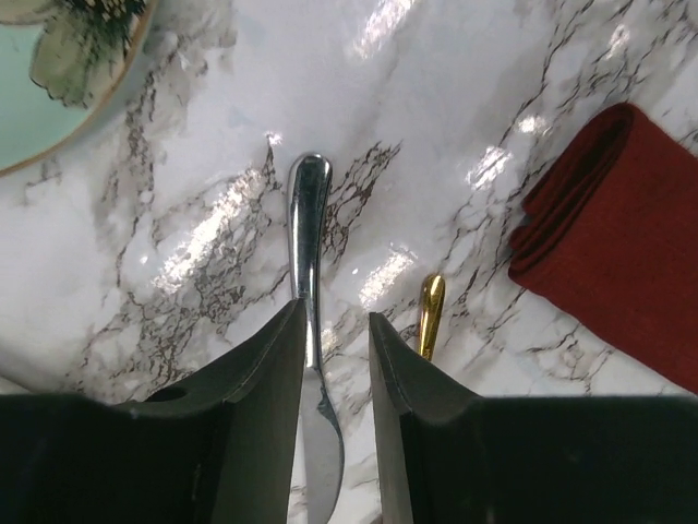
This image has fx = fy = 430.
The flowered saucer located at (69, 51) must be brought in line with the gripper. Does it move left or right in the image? right
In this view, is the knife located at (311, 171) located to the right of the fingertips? no
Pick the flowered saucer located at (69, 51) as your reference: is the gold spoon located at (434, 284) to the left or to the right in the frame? right
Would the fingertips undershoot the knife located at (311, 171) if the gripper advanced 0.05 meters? yes
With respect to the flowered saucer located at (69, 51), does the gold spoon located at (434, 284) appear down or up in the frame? down
